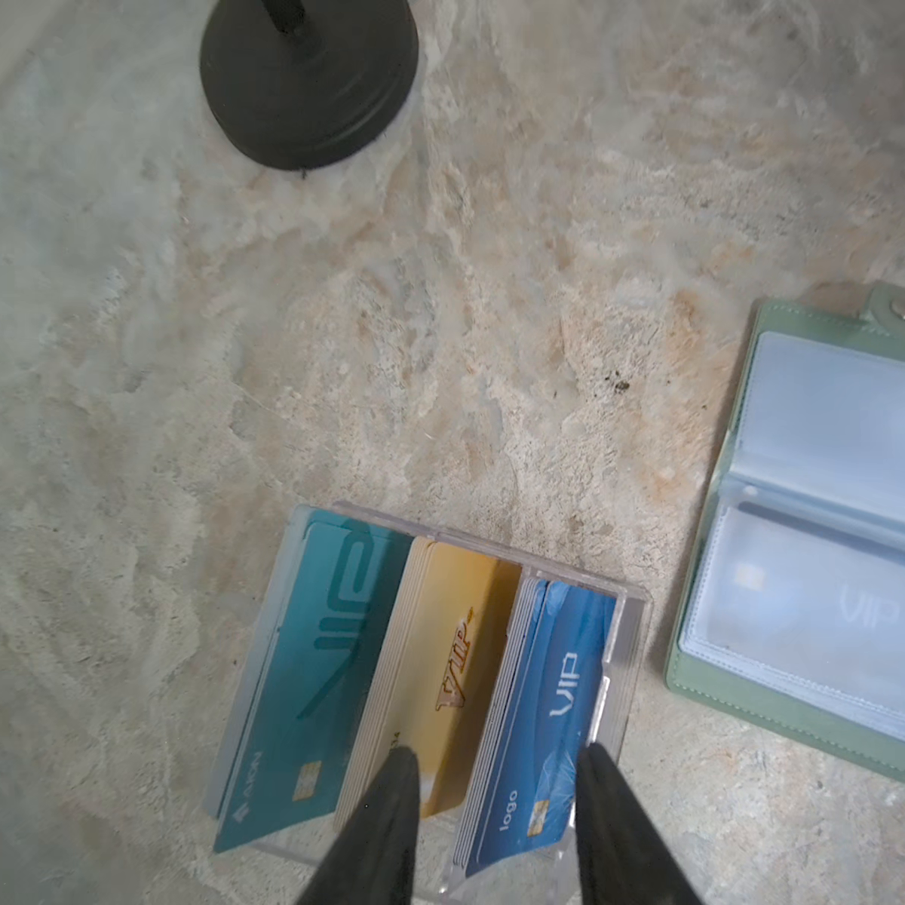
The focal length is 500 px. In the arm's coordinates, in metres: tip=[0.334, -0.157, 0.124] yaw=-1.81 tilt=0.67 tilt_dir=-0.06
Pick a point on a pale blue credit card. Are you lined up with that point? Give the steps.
Pale blue credit card: pixel (831, 619)
Spot straight below the gripper: (519, 698)
Offset right in the image ≈ 0.115 m
Offset up in the image ≈ 0.020 m
Image right, in the arm's axes = (cos(yaw), sin(yaw)) = (cos(-1.81), sin(-1.81)) = (-0.237, -0.972)
Image up, in the arm's axes = (-sin(yaw), cos(yaw)) = (0.972, -0.237)
Move = offset right × image right + offset up × image up = 0.115 × (-0.237, -0.972) + 0.020 × (0.972, -0.237) = (-0.008, -0.117) m
Goal = tip + move = (0.334, -0.157) + (-0.008, -0.117) = (0.326, -0.274) m
Length of the move = √((-0.008)² + (-0.117)²) = 0.117 m
Lined up (within 0.02 m)? 0.117 ≥ 0.02, so no
